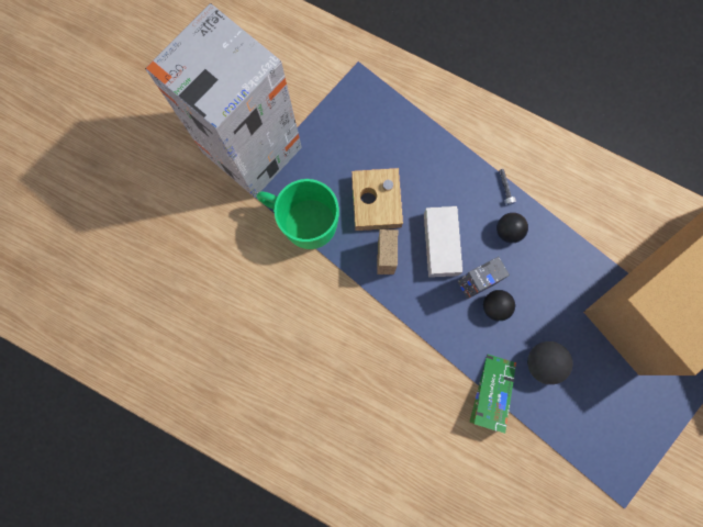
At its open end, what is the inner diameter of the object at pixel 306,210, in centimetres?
8 cm

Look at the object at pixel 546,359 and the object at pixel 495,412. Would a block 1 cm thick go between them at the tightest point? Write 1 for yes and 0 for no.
1

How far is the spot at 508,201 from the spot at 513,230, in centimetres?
6 cm

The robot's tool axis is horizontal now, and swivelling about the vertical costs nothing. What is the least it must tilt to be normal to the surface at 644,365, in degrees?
0 degrees

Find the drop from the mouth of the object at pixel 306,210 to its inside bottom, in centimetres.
7 cm

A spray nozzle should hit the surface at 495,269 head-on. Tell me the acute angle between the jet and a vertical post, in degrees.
0 degrees

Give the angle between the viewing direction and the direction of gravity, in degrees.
10 degrees

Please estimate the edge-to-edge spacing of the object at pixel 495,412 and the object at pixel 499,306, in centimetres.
5 cm

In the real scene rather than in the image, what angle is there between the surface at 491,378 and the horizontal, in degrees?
21 degrees

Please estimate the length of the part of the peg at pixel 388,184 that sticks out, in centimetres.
1 cm

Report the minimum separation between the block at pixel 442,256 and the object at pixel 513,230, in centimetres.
5 cm

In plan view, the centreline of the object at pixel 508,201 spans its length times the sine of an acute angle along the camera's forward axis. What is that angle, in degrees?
78 degrees

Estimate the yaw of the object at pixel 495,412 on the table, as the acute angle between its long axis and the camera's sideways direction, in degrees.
73 degrees

